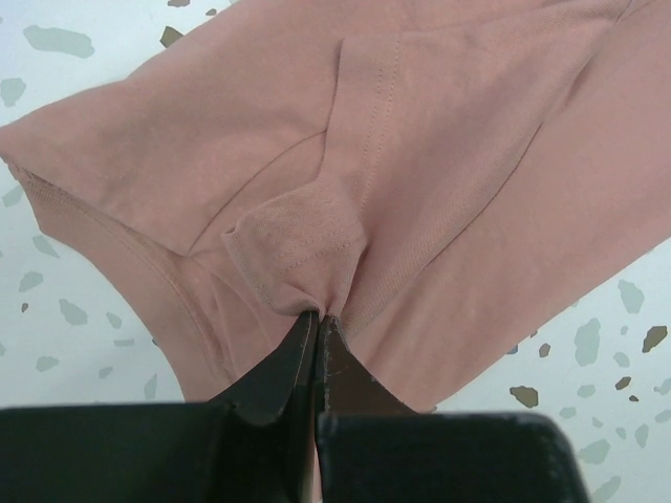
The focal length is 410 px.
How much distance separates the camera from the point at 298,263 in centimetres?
16.2

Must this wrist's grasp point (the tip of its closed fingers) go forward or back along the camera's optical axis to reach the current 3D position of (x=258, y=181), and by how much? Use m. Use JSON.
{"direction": "forward", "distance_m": 0.053}

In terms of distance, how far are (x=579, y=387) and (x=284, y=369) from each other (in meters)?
0.21

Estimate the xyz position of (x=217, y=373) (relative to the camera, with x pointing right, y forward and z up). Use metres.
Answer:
(-0.064, 0.209, -0.061)

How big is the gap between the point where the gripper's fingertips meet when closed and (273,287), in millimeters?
26

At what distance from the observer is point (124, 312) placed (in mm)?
212

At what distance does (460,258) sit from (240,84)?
0.14 m

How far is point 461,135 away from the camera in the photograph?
0.20 m

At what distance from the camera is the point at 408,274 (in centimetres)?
19.7

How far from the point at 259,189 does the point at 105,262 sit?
0.277 ft

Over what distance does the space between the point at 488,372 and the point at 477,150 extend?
12.3cm

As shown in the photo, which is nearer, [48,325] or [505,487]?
[505,487]

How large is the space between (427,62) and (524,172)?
76 millimetres

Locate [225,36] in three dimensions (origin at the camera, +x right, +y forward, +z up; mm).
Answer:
(-52, 182, 98)

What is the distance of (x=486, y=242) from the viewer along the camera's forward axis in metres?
0.22

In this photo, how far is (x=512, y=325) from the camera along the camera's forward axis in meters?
0.22

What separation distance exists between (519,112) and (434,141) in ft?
0.14

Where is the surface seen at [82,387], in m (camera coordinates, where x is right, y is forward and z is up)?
(-0.139, 0.216, -0.071)

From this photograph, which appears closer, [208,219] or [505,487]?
[505,487]

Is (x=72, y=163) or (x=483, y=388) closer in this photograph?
(x=72, y=163)

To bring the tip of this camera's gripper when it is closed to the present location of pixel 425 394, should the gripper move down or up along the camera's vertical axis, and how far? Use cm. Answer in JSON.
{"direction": "down", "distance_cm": 5.2}

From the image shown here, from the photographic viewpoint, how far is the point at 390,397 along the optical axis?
0.247ft

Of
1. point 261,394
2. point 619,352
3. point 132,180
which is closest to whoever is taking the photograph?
point 261,394

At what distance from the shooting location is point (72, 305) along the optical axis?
210mm

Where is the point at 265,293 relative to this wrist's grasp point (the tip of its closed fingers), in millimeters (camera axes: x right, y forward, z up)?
(-22, 14, 9)

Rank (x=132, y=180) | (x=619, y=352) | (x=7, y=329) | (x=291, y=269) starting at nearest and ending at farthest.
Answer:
(x=291, y=269) → (x=132, y=180) → (x=7, y=329) → (x=619, y=352)

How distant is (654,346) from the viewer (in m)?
0.23
